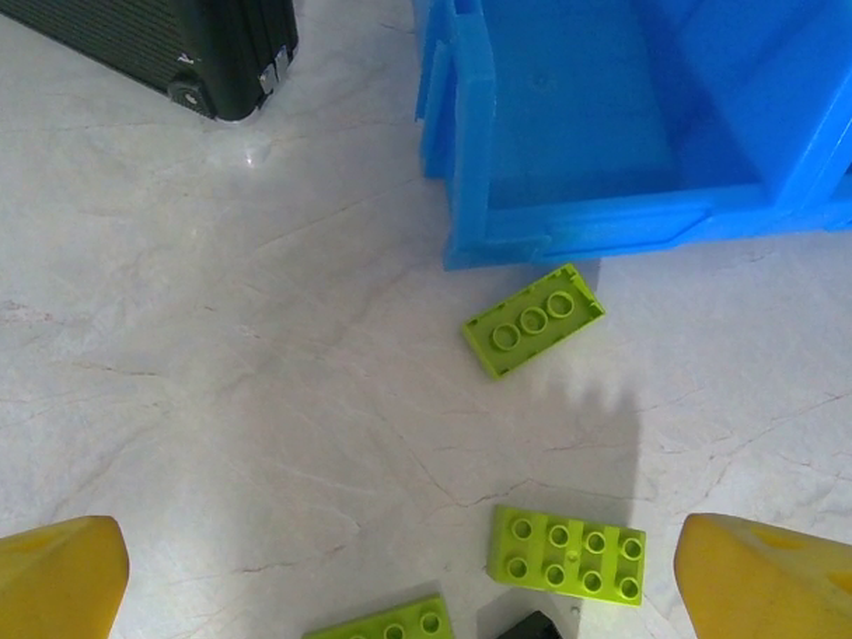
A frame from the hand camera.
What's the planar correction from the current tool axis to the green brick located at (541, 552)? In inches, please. Go 2.4 inches to the right and 4.4 inches down.
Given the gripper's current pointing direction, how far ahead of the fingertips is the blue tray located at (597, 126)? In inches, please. 10.0 inches from the fingertips.
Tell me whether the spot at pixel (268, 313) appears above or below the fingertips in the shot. The spot at pixel (268, 313) appears above the fingertips in the shot.
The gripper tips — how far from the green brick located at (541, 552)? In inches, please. Estimated at 6.5 inches.
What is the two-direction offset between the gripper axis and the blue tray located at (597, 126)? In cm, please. The alignment correction needed for the blue tray located at (597, 126) in gripper coordinates is 11.1 centimeters to the right and 4.5 centimeters up.
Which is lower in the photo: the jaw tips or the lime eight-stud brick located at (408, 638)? In the photo, the lime eight-stud brick located at (408, 638) appears lower than the jaw tips.
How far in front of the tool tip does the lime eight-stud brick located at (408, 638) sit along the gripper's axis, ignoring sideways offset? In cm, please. Looks like 8.4 centimeters.
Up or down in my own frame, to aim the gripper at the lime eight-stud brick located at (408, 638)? The gripper should go down.
